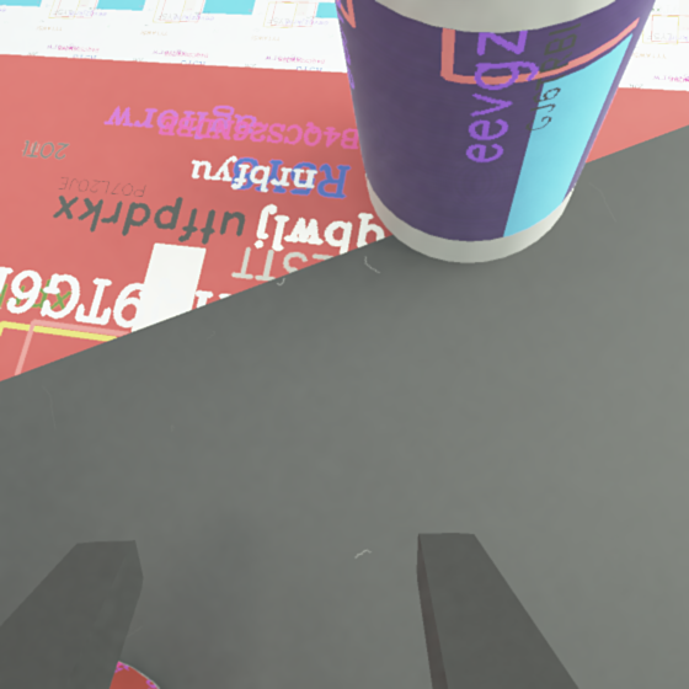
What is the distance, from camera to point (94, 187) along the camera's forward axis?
21.7 cm

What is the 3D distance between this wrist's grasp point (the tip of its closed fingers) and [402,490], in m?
0.09

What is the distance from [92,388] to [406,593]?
11.2 centimetres

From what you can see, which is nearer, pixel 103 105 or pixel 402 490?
pixel 402 490

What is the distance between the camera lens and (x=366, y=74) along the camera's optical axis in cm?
12.8

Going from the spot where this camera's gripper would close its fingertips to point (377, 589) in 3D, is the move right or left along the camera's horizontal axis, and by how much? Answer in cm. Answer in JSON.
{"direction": "right", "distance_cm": 1.8}

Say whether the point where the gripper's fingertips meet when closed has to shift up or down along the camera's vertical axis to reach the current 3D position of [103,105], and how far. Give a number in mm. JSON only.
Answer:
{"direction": "up", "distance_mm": 118}

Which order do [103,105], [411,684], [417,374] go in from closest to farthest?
1. [411,684]
2. [417,374]
3. [103,105]

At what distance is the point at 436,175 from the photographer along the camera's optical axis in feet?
0.48

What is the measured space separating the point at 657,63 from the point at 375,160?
4.247 ft

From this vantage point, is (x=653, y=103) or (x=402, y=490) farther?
(x=653, y=103)

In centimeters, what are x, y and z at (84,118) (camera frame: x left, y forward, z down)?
(9.5, 22.6, -8.3)

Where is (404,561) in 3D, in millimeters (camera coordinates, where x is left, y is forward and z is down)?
(-16, 167, 59)

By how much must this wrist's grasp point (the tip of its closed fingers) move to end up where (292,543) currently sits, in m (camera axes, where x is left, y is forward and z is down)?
(0.005, 0.082, 0.024)

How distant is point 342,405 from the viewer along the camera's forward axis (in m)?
0.18

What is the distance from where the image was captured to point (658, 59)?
47.15 inches

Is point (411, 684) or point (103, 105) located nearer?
point (411, 684)

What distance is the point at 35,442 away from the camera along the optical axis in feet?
0.62

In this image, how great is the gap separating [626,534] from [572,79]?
0.374ft

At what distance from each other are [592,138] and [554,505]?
0.09m

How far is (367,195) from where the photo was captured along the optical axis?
0.665 feet

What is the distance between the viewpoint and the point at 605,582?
15.9cm

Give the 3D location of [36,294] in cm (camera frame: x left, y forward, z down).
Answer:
(10.4, 20.8, -1.7)

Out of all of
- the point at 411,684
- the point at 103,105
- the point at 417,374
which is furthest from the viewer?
the point at 103,105

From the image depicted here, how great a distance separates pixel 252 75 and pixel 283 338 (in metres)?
0.10

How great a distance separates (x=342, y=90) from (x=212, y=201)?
6.0cm

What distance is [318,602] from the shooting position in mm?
167
